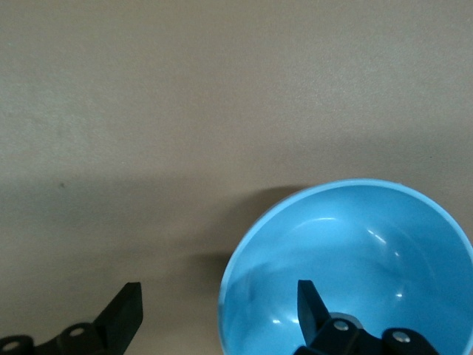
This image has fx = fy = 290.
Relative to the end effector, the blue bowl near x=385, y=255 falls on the right.
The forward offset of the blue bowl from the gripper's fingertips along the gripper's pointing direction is 0.020 m.
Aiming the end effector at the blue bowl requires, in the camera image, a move up.
